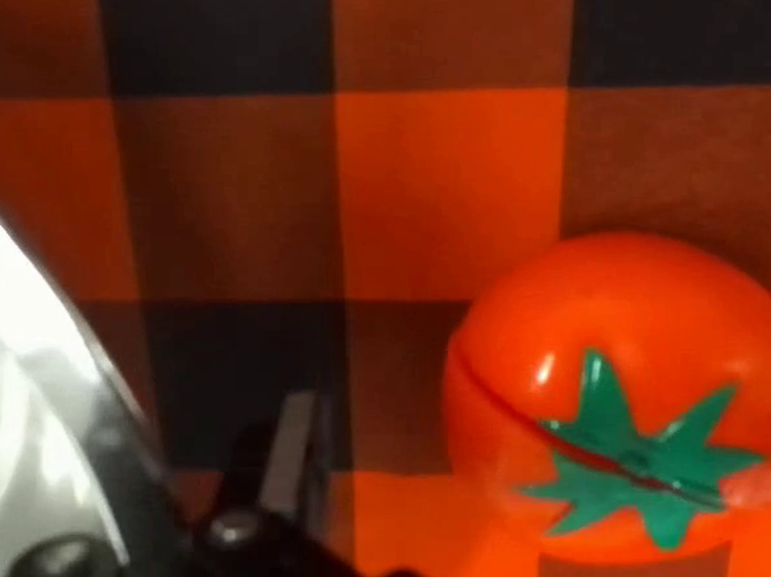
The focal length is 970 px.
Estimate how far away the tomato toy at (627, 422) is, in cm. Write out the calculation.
Physical size ≈ 5.7 cm
Opposite edges: (627, 233), (627, 561)
Size in pixels = 561 − 233 = 328 px
Depth = focal length × physical size ÷ size in pixels = 970 × 5.7 ÷ 328 = 16.9 cm
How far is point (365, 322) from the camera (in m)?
0.191
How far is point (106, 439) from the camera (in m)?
0.118
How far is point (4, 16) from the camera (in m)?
0.173
